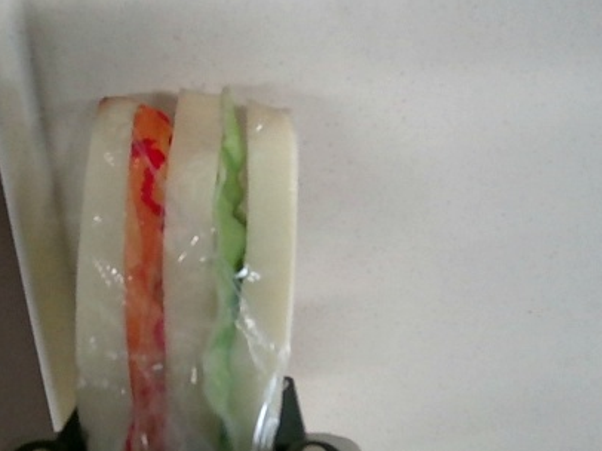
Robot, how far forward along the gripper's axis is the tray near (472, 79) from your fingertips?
1.5 centimetres.
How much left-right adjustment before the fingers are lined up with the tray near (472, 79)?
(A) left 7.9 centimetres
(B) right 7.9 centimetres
(B)
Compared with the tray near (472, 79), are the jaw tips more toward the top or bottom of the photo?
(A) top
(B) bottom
(B)
